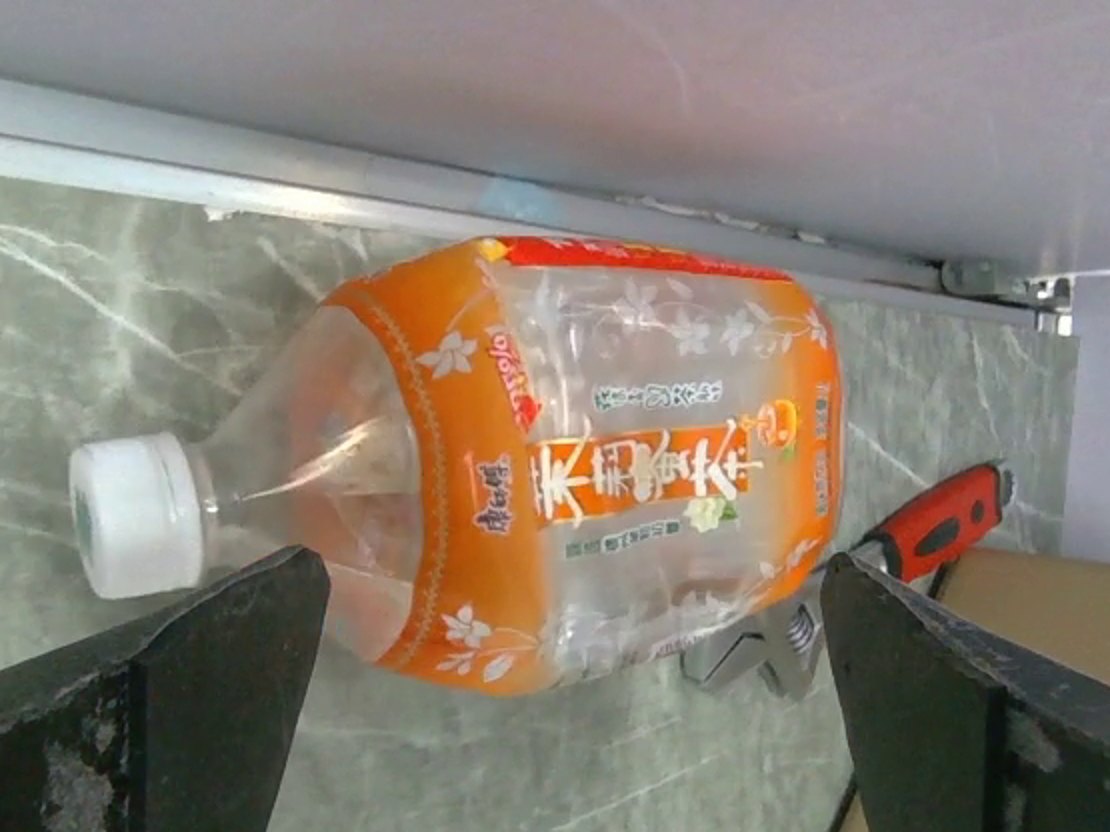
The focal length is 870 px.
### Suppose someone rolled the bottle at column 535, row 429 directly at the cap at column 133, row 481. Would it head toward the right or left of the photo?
left

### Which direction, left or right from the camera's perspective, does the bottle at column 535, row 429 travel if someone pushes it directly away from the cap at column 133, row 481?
right

